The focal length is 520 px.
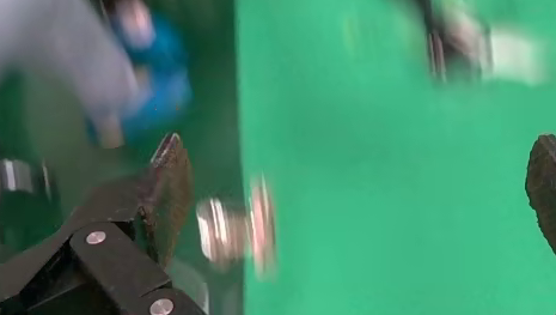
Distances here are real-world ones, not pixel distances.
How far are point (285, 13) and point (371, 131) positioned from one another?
192 millimetres

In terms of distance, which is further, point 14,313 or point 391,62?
point 391,62

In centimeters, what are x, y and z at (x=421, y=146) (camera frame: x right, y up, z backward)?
(13.7, 1.0, -48.9)

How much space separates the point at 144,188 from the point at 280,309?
331 mm

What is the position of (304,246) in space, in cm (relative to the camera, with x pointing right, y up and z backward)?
(2.4, -7.5, -45.4)

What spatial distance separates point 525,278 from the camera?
41.5cm

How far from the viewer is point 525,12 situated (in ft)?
1.820

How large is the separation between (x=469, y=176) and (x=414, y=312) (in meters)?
0.135

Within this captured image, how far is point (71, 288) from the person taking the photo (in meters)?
0.099

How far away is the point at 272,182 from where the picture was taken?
48.9 cm

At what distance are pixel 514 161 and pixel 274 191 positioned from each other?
225mm

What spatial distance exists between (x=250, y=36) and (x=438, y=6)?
220 millimetres

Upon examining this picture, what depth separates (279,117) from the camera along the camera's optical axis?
52.6 centimetres

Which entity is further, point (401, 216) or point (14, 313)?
point (401, 216)

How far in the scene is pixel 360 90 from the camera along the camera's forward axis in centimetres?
53.2

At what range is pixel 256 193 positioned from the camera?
19.11 inches

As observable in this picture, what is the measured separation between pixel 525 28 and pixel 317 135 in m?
0.266

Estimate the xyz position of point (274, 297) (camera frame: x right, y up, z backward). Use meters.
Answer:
(-0.002, -0.113, -0.435)

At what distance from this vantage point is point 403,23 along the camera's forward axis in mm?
574

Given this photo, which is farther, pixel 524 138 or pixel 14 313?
pixel 524 138

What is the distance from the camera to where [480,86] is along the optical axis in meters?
0.516
